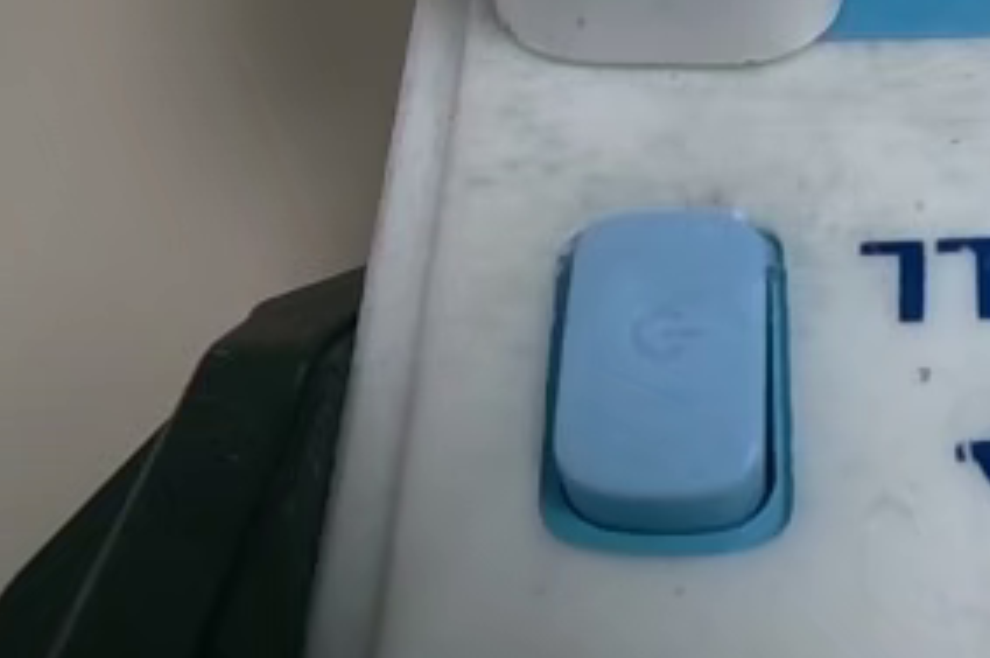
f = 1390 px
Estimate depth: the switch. approximately 72 mm
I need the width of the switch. approximately 12 mm
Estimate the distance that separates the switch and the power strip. approximately 11 mm
